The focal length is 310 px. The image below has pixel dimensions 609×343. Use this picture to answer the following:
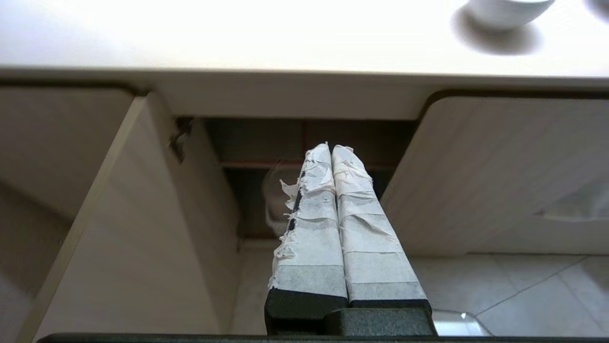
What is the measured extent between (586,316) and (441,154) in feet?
3.436

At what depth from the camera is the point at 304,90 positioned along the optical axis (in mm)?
418

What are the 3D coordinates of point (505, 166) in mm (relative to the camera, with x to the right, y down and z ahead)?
(382, -18, 588)

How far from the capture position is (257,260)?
1152 mm

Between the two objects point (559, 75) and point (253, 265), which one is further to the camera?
point (253, 265)

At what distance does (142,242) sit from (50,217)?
0.599 metres

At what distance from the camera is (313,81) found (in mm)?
402

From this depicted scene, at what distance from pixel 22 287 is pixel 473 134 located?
3.486 ft

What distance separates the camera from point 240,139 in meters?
0.839

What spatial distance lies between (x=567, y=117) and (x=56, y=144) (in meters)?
0.834

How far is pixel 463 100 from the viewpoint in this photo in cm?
43.0

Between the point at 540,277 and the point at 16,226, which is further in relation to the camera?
the point at 540,277

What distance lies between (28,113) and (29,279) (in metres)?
0.545

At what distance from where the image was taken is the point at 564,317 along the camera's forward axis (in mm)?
1074

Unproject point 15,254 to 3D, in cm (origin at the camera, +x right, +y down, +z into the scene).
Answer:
(-69.7, 18.7, 74.3)

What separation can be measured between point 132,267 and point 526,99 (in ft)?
1.925

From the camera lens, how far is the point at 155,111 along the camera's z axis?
438 mm

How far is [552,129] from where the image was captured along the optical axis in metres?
0.487

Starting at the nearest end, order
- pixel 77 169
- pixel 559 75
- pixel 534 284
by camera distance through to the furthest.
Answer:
1. pixel 559 75
2. pixel 77 169
3. pixel 534 284

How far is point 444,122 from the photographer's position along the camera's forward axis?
1.559ft

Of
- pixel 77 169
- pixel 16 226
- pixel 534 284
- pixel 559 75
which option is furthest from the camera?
pixel 534 284

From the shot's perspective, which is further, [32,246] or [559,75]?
[32,246]

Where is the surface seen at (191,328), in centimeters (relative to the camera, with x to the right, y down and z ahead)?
(-24.3, 32.6, 66.1)
